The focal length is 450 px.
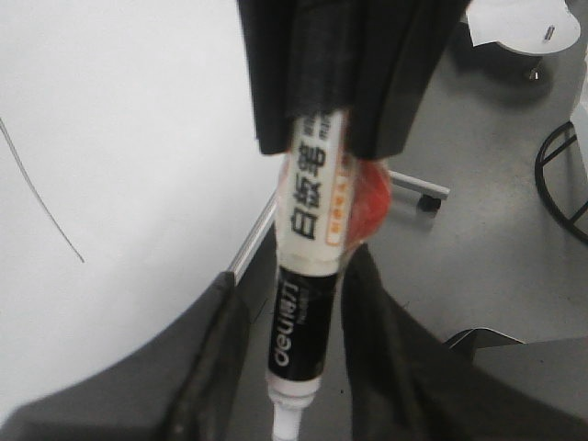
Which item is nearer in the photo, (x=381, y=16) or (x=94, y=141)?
(x=381, y=16)

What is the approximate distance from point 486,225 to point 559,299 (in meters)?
0.237

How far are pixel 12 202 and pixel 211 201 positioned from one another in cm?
15.3

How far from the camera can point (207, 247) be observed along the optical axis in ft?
1.331

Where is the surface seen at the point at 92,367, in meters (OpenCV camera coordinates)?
(-0.151, 0.125, 0.340)

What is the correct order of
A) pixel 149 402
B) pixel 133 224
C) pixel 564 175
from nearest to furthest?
pixel 149 402 < pixel 133 224 < pixel 564 175

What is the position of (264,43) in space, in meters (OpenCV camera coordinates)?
(-0.006, -0.029, 0.085)

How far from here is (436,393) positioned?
73mm

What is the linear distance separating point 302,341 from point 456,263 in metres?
1.110

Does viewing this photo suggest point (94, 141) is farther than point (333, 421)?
No

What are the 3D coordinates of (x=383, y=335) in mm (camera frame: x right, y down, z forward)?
(18, 28, 93)

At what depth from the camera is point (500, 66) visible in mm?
1485

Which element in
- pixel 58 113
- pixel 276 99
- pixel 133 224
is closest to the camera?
pixel 276 99

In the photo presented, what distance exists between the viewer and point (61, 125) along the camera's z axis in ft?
1.061

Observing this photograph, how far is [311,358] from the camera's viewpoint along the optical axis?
10.7 cm

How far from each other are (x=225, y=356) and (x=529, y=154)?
1390 millimetres

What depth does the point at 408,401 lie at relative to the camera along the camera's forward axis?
0.075 m

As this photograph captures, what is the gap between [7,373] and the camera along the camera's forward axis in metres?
0.302

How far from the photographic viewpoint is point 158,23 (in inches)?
14.39

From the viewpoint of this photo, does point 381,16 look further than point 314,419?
No

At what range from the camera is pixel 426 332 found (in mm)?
97

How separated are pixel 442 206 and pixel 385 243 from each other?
0.196m

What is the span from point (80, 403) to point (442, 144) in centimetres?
137.4
